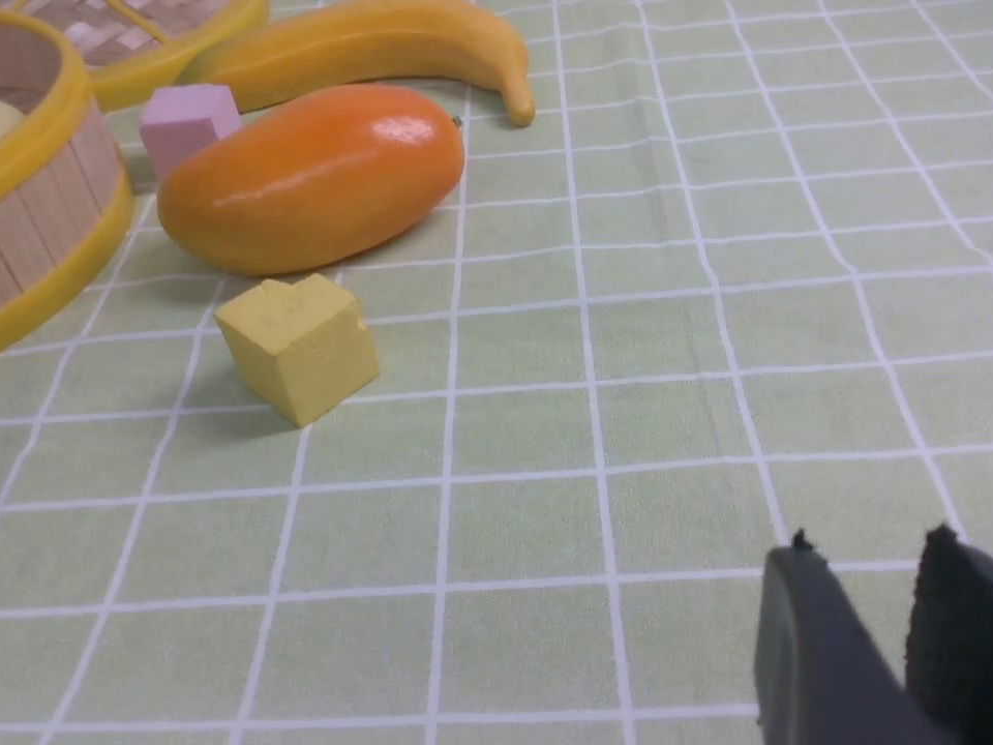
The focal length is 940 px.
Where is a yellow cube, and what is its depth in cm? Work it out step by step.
Pixel: (298, 347)
Opposite edges: (265, 279), (337, 404)
Size in the image = √((337 - 265)² + (404 - 279)²) = 144 px
Actual size ≈ 5.0 cm
Depth = focal length · actual size / size in the image = 940 · 5.0 / 144 = 32.6 cm
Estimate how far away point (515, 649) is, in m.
0.251
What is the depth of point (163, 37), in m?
0.526
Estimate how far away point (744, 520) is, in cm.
27.5
